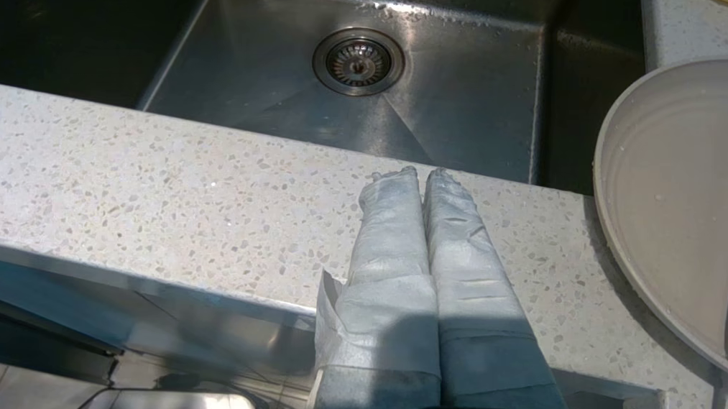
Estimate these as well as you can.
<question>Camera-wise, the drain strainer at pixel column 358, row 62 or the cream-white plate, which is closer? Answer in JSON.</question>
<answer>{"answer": "cream-white plate"}</answer>
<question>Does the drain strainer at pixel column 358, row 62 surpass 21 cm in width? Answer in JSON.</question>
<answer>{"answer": false}</answer>
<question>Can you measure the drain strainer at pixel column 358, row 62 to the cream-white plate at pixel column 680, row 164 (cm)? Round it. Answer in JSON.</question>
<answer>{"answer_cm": 41}</answer>
